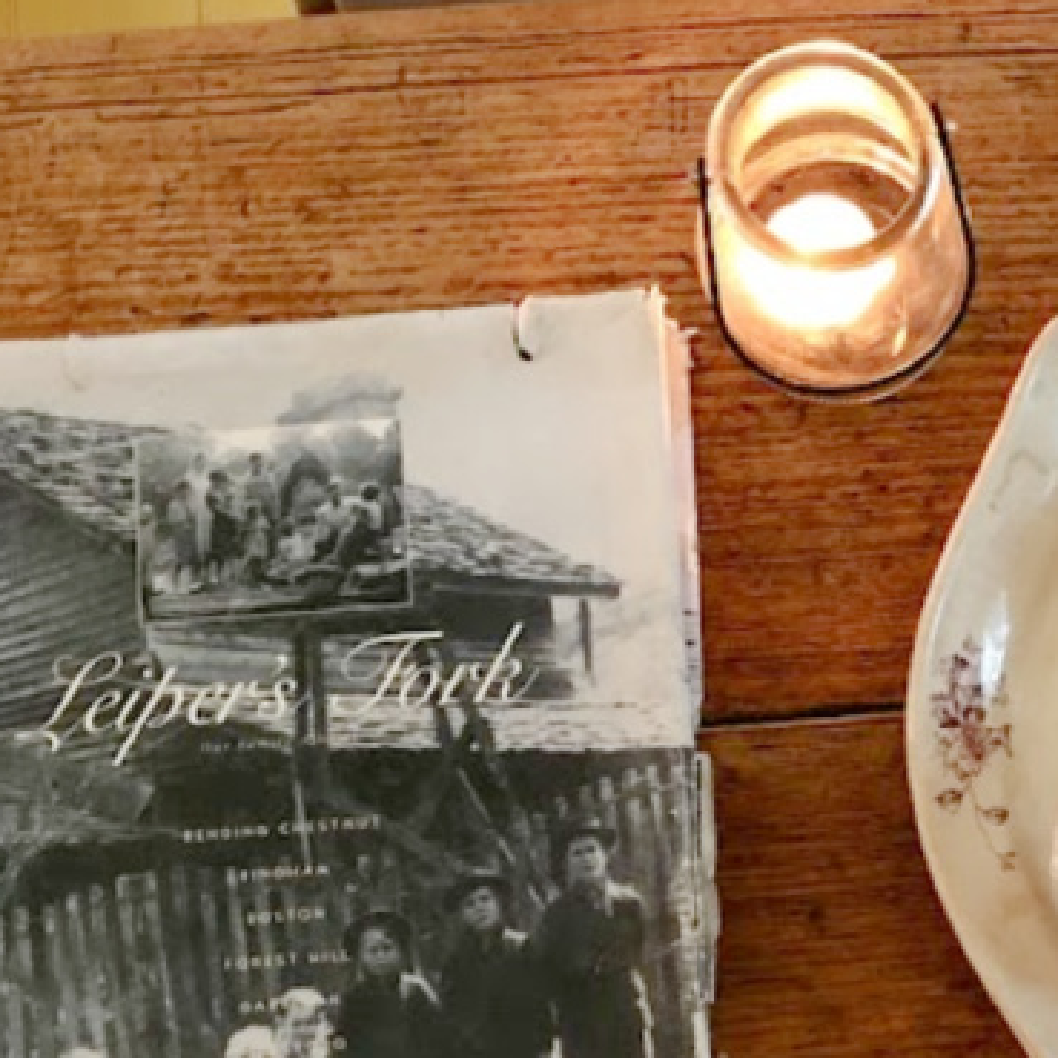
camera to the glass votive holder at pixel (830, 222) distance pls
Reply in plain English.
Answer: About 95 centimeters from the camera.
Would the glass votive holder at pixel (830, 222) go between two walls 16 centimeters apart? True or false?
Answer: True.
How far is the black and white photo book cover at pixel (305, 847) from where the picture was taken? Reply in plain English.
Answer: 92 centimeters or so.
